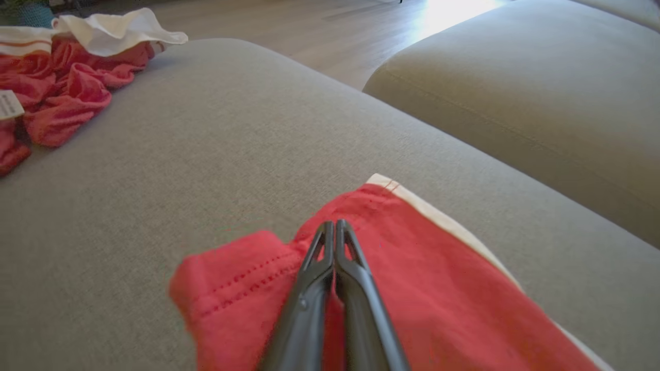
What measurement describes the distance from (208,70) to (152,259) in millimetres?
257

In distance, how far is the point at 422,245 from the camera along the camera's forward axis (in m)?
0.136

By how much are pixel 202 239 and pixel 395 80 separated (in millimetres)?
440

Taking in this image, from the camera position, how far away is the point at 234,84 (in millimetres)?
301

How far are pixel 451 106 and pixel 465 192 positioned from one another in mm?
270

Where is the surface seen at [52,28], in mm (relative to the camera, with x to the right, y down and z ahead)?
(-289, -164, 246)

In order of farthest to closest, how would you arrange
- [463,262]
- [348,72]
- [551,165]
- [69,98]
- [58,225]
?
[348,72], [551,165], [69,98], [58,225], [463,262]

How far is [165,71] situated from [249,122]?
153 millimetres

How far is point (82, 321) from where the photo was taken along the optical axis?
0.423ft

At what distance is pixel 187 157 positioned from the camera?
0.693 ft

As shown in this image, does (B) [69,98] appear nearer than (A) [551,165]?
Yes

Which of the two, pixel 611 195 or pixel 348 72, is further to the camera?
pixel 348 72

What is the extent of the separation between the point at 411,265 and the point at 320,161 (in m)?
0.125

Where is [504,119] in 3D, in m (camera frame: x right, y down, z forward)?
(0.272, -0.102, 0.395)

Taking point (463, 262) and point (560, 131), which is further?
point (560, 131)

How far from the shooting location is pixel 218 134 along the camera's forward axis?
0.773 feet

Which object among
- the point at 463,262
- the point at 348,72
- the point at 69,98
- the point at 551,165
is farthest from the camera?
the point at 348,72

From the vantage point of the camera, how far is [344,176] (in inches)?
8.50

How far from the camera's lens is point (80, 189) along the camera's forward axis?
0.597 feet

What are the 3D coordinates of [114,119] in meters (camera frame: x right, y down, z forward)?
(-0.204, -0.062, 0.236)

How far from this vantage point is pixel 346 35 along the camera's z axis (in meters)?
1.467

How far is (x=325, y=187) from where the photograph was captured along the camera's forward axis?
0.205 m

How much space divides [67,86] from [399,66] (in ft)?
1.593
